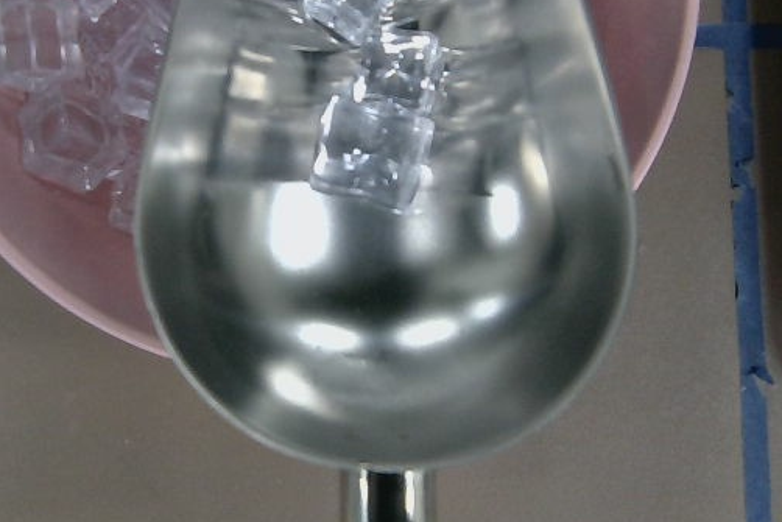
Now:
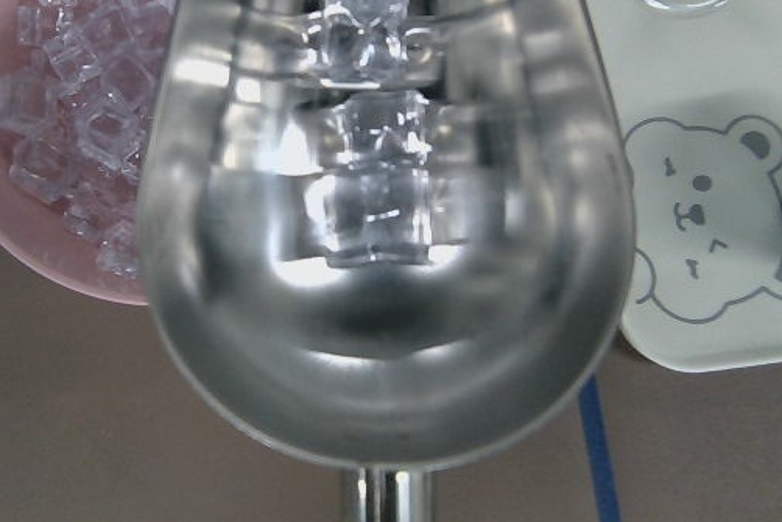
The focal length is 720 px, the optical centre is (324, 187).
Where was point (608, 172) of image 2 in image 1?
moved
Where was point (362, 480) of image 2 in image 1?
moved
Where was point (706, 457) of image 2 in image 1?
out of view
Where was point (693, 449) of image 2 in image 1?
out of view
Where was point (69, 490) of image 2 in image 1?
[80, 512]
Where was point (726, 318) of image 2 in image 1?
out of view
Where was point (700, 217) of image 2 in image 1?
out of view
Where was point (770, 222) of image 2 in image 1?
out of view
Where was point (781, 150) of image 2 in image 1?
out of view
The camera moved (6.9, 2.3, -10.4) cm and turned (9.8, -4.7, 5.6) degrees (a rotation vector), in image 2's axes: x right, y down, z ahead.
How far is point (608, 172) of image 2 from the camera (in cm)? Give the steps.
Match in image 1: it moved, so can't triangulate
Depth by eye ≈ 14.6 cm
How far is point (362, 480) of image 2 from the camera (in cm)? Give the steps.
Match in image 1: it moved, so can't triangulate
Depth by eye ≈ 12.6 cm
